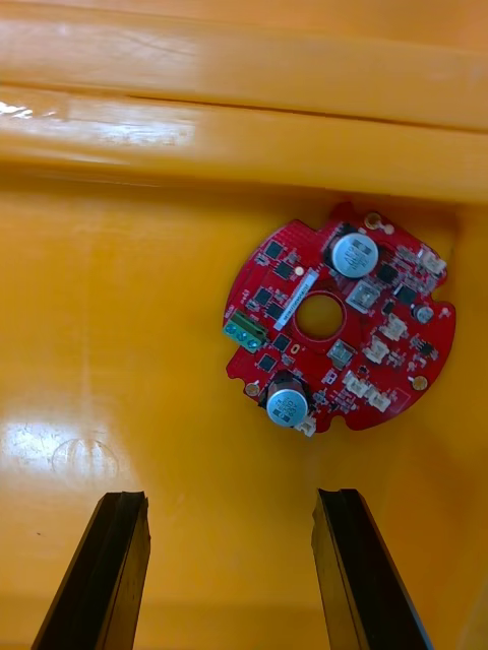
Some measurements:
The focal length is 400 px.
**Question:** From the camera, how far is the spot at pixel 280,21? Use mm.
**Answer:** around 135 mm

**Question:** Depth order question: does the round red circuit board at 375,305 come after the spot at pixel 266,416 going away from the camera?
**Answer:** no

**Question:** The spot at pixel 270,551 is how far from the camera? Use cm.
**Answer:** around 21.2 cm

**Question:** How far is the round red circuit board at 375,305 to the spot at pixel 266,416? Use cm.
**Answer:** around 7.1 cm

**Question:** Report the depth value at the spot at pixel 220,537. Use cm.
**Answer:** around 20.8 cm

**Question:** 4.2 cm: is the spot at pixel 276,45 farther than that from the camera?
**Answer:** yes

